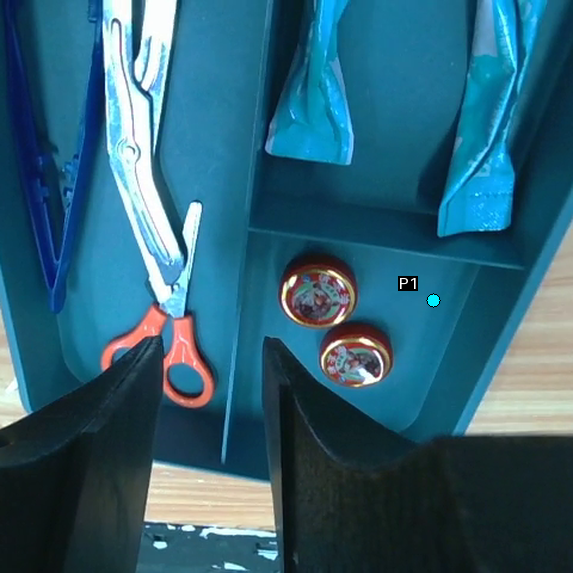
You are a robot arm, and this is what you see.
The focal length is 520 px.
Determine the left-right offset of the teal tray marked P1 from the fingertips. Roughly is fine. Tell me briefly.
0.07 meters right, approximately.

